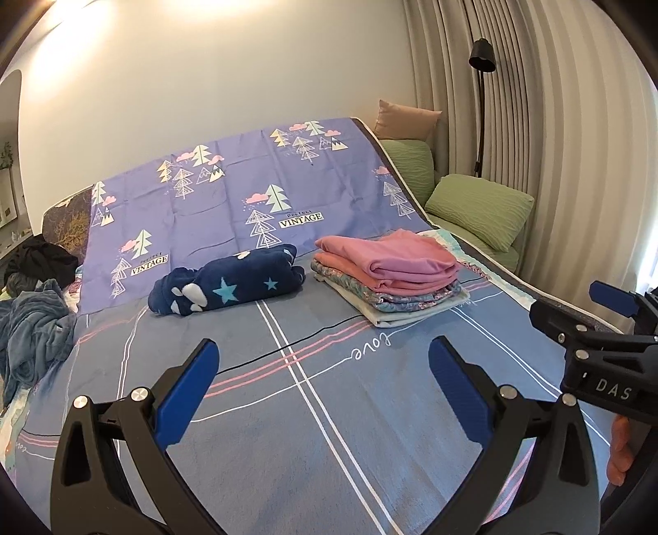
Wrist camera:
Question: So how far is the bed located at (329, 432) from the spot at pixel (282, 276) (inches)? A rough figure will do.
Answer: Approx. 13 in

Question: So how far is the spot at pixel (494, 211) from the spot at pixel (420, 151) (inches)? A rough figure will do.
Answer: Approx. 23 in

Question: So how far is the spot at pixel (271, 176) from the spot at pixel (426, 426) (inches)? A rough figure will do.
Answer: Approx. 40 in

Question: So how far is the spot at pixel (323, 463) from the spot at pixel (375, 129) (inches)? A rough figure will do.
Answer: Approx. 57 in

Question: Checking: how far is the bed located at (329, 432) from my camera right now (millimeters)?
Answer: Approx. 237 mm

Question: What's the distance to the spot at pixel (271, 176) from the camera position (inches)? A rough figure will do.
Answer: Approx. 40 in

